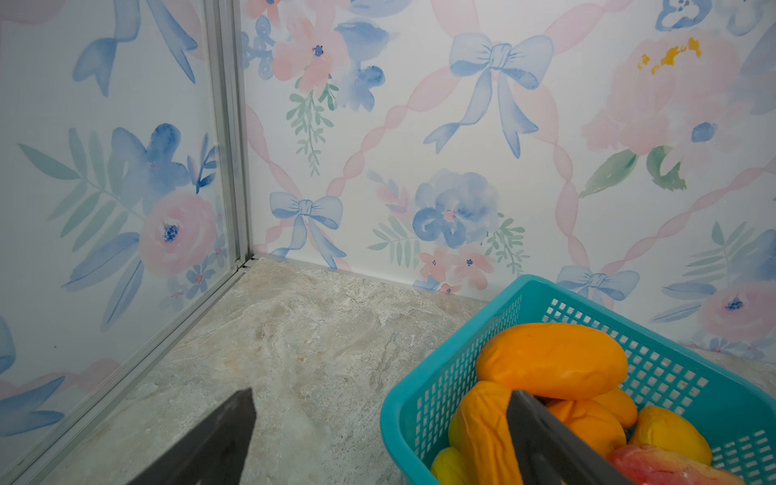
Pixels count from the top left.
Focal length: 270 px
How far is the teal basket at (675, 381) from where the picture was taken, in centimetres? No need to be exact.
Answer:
32 cm
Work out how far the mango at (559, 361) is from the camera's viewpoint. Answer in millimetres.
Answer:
270 mm
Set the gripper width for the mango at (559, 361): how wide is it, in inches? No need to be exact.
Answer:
3 in
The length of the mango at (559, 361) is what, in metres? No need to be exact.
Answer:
0.14 m
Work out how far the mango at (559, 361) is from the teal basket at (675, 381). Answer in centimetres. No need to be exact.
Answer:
18 cm
